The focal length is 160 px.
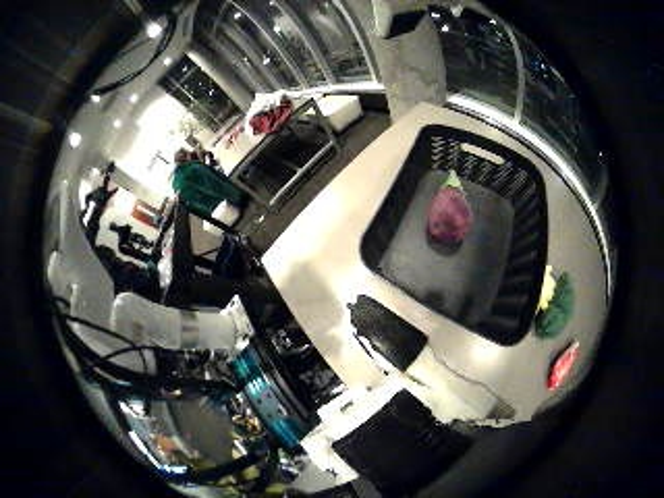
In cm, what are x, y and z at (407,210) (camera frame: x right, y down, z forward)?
(18.9, -8.5, 35.0)

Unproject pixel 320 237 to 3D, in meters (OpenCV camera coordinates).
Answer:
(-0.025, -0.022, 0.432)

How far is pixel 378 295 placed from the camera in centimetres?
31.9

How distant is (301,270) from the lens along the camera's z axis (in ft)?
1.374

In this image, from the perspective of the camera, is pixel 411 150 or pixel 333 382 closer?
pixel 411 150

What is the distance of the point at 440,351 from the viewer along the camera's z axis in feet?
0.738

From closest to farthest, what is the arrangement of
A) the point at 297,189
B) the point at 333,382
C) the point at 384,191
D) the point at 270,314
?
1. the point at 384,191
2. the point at 333,382
3. the point at 270,314
4. the point at 297,189

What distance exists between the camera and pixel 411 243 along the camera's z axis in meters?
0.322

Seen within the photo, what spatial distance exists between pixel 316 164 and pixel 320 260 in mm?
1544

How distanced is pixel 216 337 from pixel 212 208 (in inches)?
74.50

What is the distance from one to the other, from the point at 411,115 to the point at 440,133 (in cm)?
33.8

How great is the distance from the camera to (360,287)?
0.342m

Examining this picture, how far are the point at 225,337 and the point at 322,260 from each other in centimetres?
32.6

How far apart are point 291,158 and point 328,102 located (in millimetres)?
869

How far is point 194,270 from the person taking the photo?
1.549 feet

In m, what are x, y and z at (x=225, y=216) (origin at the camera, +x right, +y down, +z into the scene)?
(-1.242, -0.340, 1.623)

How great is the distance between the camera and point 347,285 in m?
0.355

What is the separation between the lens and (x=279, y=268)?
453 millimetres

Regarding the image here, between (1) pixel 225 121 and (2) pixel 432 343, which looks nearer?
(2) pixel 432 343

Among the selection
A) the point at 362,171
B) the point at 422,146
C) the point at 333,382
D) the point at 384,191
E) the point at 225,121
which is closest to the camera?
the point at 422,146

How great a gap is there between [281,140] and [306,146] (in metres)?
0.776

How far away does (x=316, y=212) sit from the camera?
1.541 ft
